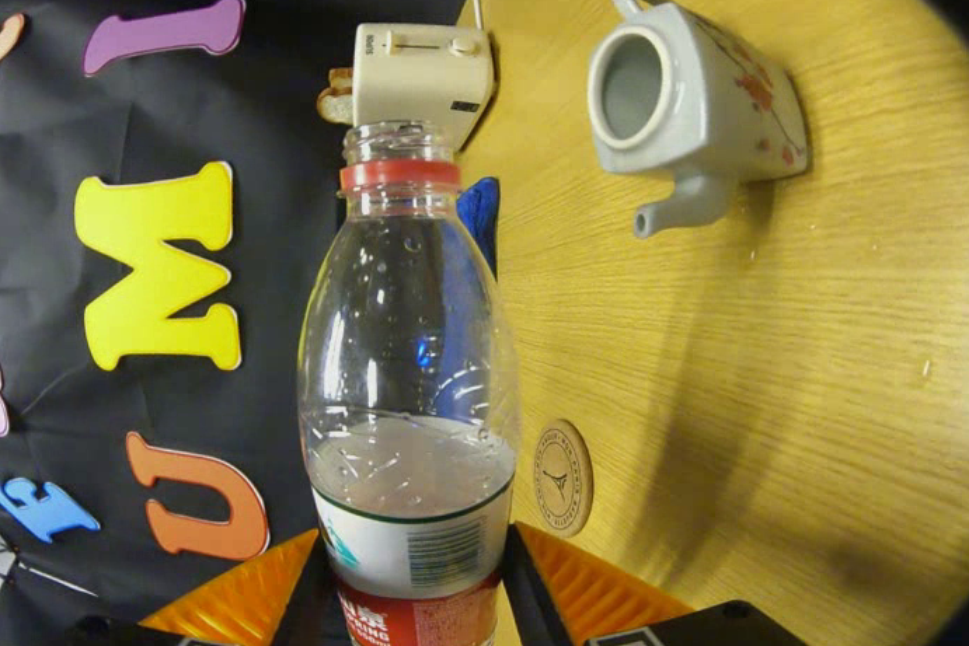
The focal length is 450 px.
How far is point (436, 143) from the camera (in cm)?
9.8
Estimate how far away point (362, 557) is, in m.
0.106
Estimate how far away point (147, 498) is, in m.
0.679
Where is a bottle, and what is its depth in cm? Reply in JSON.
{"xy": [407, 360], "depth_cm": 9.5}
